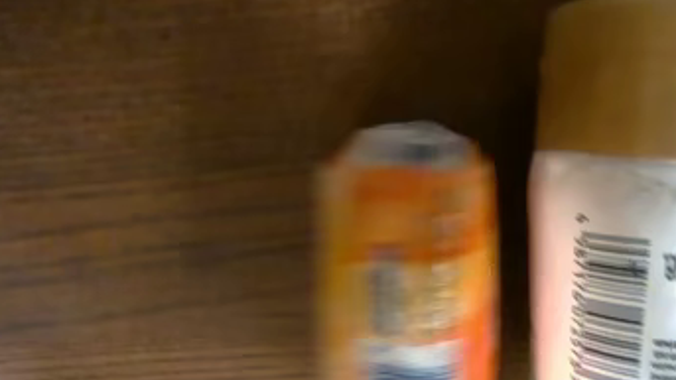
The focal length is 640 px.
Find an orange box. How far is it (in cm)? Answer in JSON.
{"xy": [406, 219], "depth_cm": 9.0}
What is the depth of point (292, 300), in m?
0.148
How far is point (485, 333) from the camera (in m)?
0.102
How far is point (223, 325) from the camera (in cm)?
14.8
